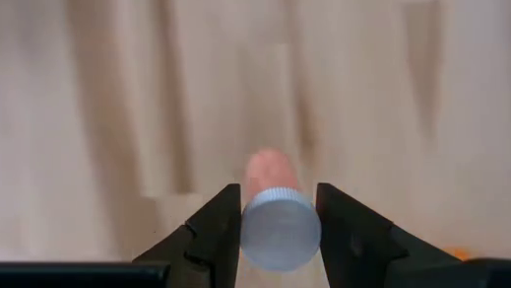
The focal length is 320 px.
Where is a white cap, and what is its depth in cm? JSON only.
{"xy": [280, 219], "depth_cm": 9.3}
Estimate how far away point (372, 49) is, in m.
0.262
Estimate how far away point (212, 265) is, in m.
0.060
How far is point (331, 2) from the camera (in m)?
0.259
